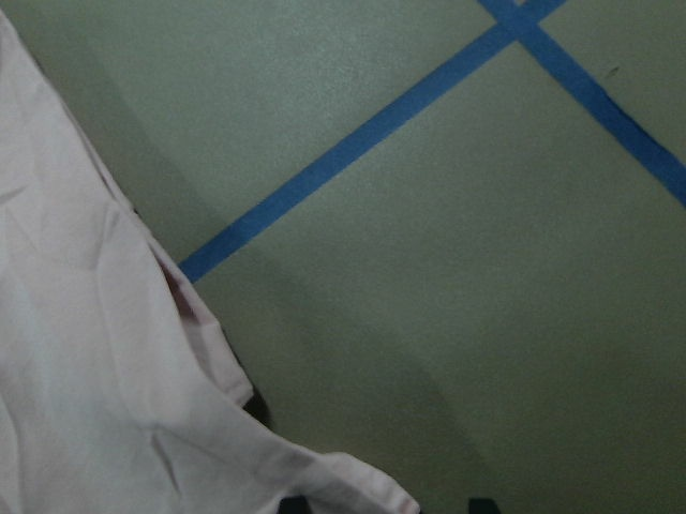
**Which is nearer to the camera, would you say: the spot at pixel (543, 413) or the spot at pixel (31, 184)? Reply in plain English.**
The spot at pixel (543, 413) is the nearer one.

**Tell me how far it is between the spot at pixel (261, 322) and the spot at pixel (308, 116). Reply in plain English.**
About 3.3 inches, straight-line.

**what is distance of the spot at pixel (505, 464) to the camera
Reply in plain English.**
Depth: 6.2 inches.

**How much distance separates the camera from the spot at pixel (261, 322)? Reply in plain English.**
7.2 inches from the camera.

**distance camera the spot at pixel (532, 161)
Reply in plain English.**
About 6.9 inches.

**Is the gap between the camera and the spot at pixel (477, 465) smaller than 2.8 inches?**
nope

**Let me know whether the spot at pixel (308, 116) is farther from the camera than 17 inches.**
nope

